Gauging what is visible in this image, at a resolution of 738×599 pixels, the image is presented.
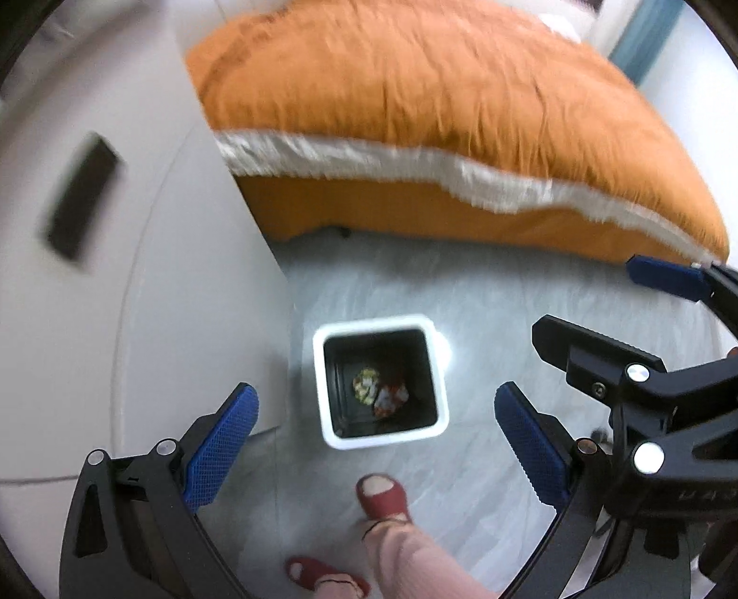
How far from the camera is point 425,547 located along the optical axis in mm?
368

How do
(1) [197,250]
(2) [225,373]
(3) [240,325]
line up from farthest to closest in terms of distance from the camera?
(3) [240,325] → (2) [225,373] → (1) [197,250]

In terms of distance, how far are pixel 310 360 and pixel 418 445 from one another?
36.8 cm

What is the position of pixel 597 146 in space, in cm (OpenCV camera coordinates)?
(49.2, -33.6, 41.7)

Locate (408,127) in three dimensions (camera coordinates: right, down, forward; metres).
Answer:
(0.065, -0.283, 0.415)

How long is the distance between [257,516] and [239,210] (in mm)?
767

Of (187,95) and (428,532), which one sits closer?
(187,95)

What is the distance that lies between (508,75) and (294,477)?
1133 millimetres

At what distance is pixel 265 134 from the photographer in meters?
0.410

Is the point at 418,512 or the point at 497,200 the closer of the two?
the point at 497,200

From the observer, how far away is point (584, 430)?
2.265 feet

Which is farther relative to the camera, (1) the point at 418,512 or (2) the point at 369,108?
(1) the point at 418,512

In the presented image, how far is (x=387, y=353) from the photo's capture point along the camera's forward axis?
71.3 cm

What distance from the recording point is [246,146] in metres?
0.419

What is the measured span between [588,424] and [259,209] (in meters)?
1.171

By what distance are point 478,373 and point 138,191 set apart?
81.9 centimetres

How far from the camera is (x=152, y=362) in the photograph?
18.3 cm

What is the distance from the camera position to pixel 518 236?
707 millimetres

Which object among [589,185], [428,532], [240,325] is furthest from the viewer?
[428,532]

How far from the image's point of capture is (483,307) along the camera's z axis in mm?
821

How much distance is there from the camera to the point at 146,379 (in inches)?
6.80

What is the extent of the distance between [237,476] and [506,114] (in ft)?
3.451

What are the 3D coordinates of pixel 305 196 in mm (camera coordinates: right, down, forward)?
(-137, -223, 595)
